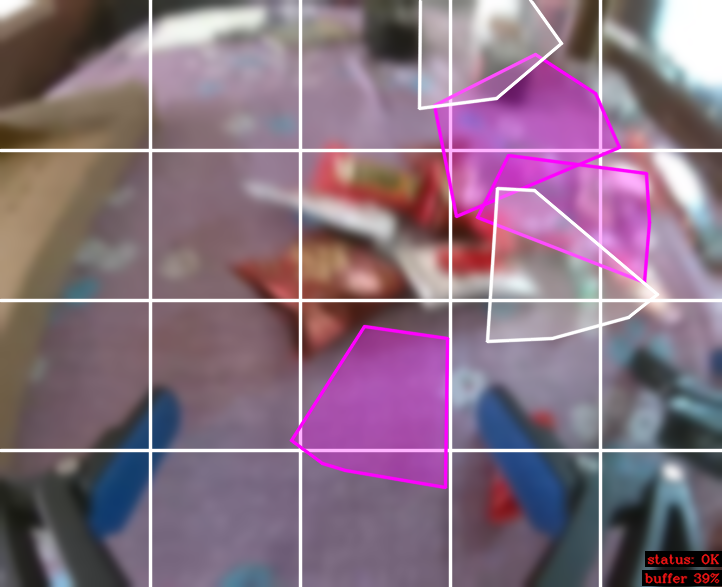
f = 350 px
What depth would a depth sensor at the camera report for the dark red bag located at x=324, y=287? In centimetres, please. It's about 13.0 cm away.
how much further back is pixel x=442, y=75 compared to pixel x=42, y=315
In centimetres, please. Looks like 19.6 cm.
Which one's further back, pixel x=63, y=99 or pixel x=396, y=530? I'd go with pixel x=63, y=99.
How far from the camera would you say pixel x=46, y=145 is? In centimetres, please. About 19.0 cm from the camera.
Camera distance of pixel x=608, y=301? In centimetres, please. Close to 17.3 cm.
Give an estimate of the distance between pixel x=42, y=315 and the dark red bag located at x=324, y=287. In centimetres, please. My estimate is 13.7 cm.
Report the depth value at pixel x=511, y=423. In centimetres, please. About 8.7 cm.
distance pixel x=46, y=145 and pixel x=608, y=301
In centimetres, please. Best guess: 43.5 cm.
